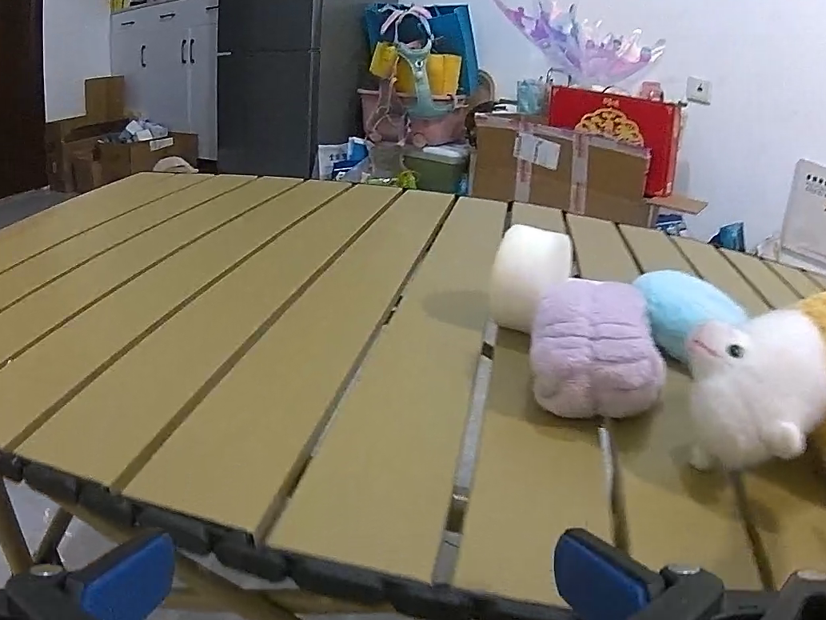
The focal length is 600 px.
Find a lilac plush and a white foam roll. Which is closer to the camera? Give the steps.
Lilac plush: at (594, 358), depth ≈ 23.8 cm
White foam roll: at (532, 260), depth ≈ 30.4 cm
Depths: 23.8 < 30.4
Closer to the camera: lilac plush
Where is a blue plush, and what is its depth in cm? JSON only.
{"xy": [679, 300], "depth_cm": 31.1}
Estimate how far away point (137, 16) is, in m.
2.676
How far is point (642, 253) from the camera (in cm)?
51.9
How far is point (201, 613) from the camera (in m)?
0.733
